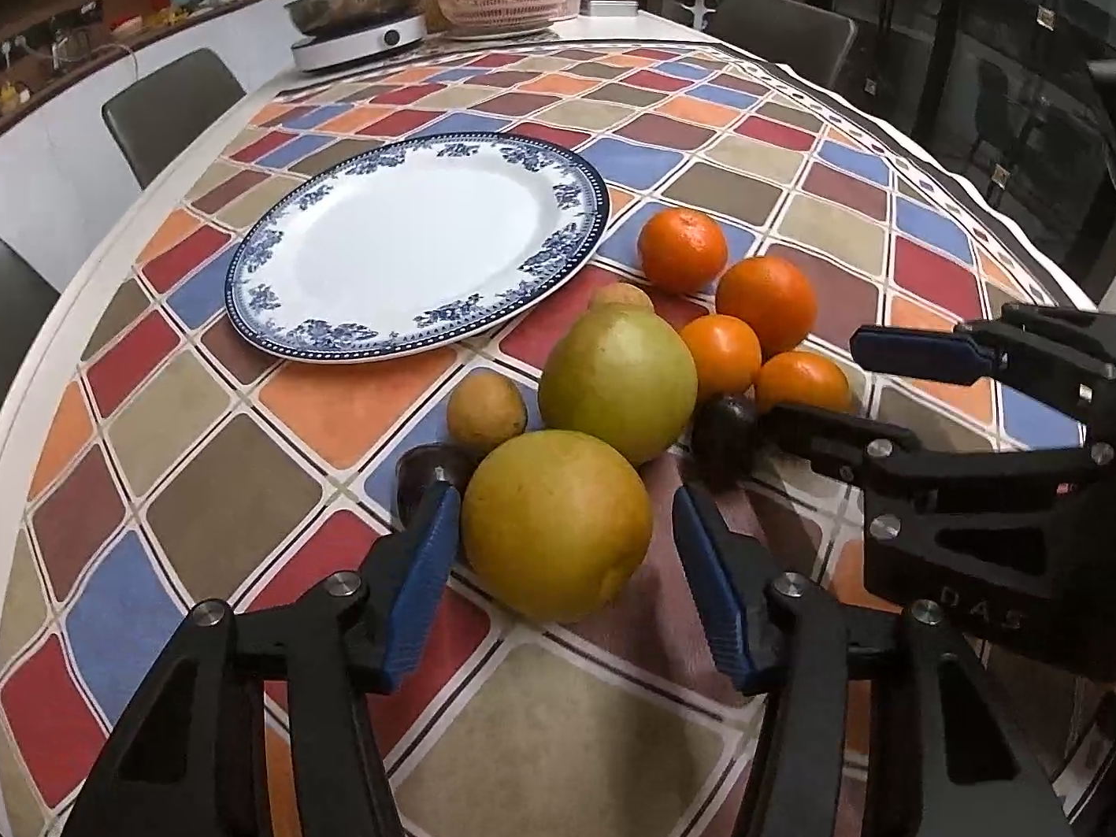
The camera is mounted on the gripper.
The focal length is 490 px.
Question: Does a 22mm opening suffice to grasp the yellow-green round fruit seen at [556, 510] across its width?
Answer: no

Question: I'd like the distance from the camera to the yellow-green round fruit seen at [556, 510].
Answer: about 104mm

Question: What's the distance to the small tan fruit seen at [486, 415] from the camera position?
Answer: about 147mm

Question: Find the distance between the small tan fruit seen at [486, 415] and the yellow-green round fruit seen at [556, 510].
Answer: about 52mm

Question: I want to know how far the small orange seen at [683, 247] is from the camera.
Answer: about 195mm

